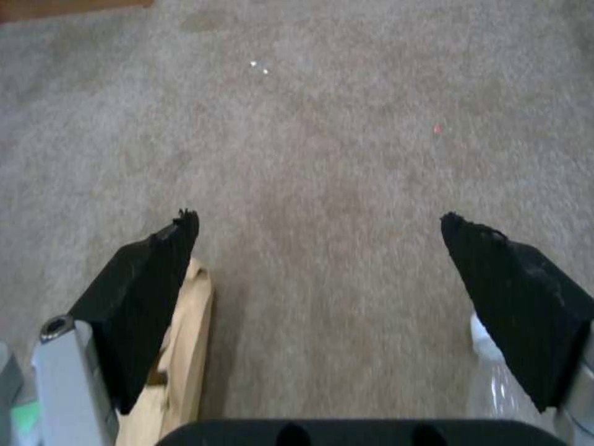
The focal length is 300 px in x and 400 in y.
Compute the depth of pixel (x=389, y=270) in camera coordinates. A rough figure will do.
approx. 29 cm
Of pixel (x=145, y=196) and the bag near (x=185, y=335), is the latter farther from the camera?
no
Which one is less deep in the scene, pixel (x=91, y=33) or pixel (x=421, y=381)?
pixel (x=421, y=381)
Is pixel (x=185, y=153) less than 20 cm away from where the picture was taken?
no
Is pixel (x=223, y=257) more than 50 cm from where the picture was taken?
no
